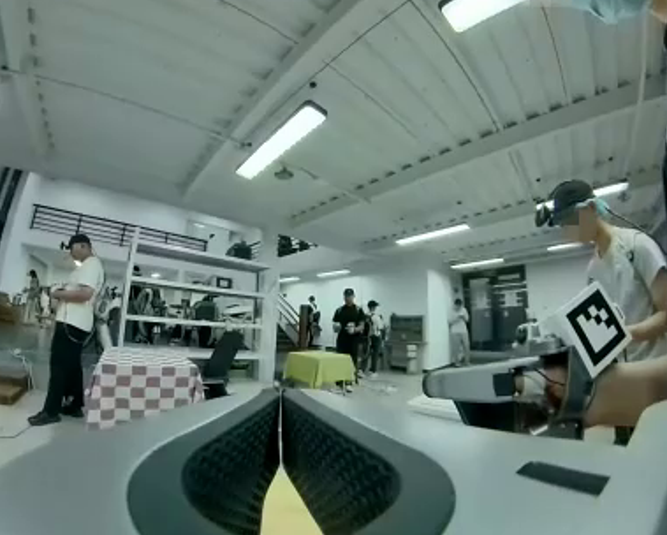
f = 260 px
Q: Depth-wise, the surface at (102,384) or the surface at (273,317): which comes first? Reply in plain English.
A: From the camera's viewpoint, the closer of the surface at (102,384) and the surface at (273,317) is the surface at (102,384).
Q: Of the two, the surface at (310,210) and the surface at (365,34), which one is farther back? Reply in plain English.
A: Between the surface at (365,34) and the surface at (310,210), the one that lies farther from the camera is the surface at (310,210).
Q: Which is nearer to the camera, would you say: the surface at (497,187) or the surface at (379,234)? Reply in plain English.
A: Comparing how far the surface at (497,187) and the surface at (379,234) are from the camera, the nearer is the surface at (497,187).
